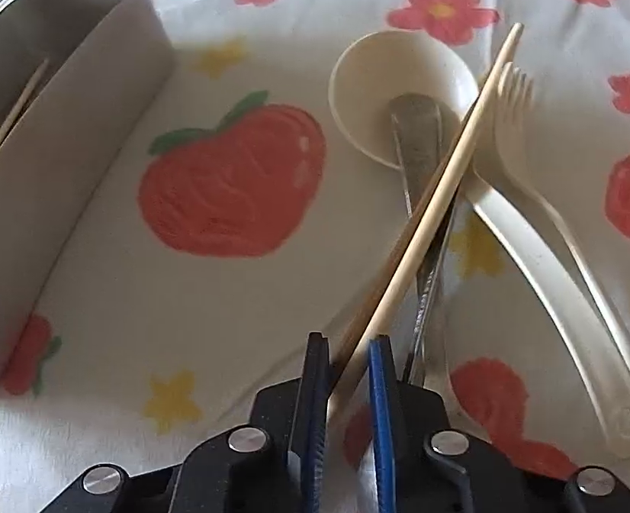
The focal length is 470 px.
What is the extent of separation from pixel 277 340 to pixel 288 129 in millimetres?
89

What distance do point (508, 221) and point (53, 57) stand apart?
0.937ft

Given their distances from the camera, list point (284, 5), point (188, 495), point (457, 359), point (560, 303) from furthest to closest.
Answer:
point (284, 5)
point (457, 359)
point (560, 303)
point (188, 495)

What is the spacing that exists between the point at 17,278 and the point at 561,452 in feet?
0.651

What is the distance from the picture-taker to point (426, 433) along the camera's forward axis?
0.085 meters

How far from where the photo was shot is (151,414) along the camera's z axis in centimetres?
14.2

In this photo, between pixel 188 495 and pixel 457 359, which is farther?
pixel 457 359

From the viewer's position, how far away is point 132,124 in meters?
0.207

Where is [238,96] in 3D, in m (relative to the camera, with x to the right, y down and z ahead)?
(-0.036, -0.072, 0.204)

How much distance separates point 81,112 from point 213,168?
0.063m

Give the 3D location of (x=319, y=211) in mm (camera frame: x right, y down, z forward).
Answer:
(1, -16, 167)

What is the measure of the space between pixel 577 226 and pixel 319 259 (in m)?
0.091

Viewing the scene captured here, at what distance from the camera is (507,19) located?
204mm

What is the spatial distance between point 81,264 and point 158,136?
68 millimetres

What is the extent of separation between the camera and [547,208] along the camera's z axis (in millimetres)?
142

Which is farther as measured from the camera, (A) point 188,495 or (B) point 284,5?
(B) point 284,5

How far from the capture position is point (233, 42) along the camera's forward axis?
8.92 inches

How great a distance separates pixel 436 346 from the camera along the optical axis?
0.446 feet

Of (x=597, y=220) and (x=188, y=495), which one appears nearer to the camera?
(x=188, y=495)

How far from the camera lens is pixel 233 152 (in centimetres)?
18.8

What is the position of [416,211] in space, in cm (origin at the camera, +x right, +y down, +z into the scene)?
(3.1, -1.3, 13.9)

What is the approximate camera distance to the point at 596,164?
15.6 centimetres

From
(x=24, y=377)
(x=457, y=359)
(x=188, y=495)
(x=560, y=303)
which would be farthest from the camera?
(x=24, y=377)
